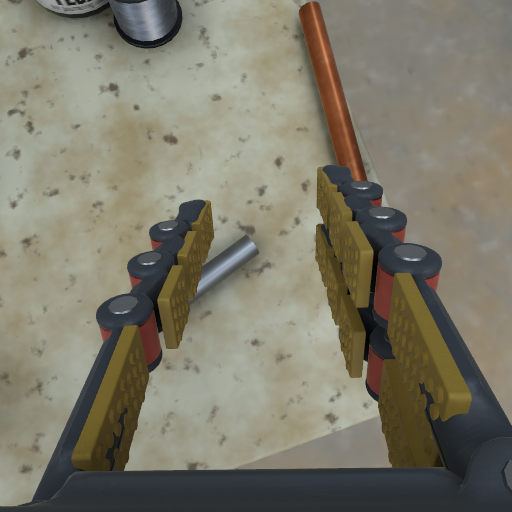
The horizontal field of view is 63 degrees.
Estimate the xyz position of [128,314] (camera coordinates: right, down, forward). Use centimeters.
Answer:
(-3.3, 1.5, 10.8)

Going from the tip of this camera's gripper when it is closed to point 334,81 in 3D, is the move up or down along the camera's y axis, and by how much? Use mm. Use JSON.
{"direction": "up", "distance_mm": 153}

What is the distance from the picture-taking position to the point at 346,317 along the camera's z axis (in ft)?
0.422

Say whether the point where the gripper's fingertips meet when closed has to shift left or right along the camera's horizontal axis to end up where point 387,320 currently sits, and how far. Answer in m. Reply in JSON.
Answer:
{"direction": "right", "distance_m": 0.030}

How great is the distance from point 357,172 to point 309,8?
0.551 ft

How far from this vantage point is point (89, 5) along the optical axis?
0.401m

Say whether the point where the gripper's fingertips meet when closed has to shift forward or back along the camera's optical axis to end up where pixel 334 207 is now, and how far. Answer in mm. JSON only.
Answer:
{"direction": "back", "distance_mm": 29}

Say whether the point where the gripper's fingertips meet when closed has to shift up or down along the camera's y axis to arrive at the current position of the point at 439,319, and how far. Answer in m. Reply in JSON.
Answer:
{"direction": "down", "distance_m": 0.020}

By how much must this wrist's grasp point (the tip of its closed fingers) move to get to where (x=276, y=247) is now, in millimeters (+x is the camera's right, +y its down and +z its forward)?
(15, 0, 211)

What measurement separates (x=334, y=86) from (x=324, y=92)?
0.010 metres

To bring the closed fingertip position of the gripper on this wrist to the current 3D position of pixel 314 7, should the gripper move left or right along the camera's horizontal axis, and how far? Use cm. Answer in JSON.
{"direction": "right", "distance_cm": 5.2}

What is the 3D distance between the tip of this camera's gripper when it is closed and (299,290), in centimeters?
21.2

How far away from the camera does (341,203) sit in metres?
0.137

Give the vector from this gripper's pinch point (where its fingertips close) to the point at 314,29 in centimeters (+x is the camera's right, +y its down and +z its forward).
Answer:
(5.2, -20.5, 22.5)

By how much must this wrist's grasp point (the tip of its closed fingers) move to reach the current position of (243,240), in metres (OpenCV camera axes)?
(-0.014, -0.006, 0.193)

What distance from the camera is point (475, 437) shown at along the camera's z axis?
0.063 m

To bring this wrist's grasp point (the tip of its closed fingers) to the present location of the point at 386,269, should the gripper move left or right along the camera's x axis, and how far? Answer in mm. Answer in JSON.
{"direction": "right", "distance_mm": 28}

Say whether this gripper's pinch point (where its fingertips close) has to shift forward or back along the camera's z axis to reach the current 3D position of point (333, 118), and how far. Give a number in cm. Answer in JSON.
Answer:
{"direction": "forward", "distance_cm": 21.3}

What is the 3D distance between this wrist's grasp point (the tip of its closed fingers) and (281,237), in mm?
214
